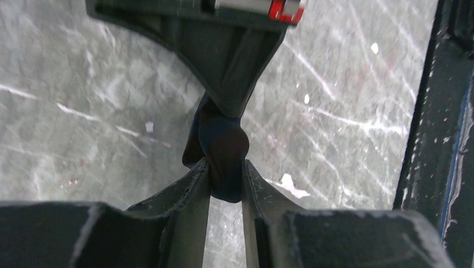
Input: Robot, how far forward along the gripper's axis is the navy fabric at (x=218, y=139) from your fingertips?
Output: 0.7 inches.
